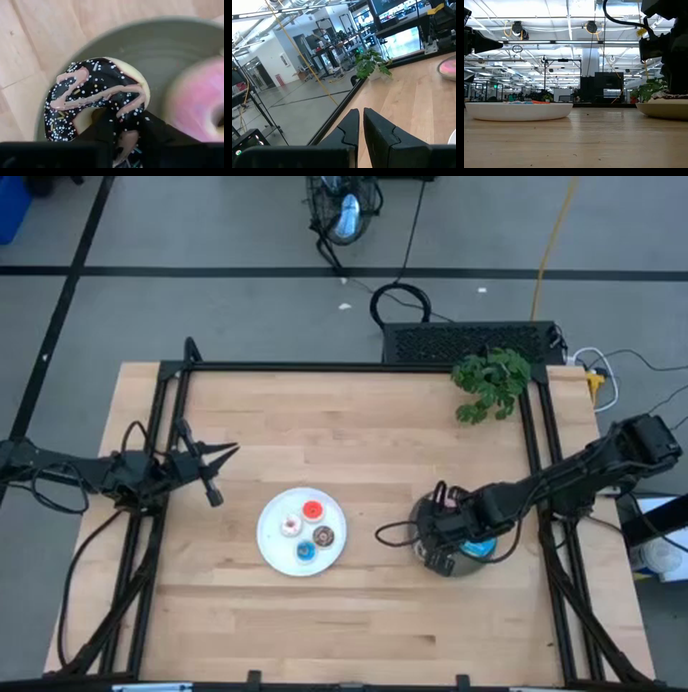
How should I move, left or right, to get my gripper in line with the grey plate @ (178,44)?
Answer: right
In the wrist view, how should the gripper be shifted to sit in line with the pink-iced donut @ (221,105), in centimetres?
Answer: right by 7.2 cm and up by 0.2 cm
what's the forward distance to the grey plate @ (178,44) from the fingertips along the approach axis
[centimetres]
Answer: around 3.3 cm
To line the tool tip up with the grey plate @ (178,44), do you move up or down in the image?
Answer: up
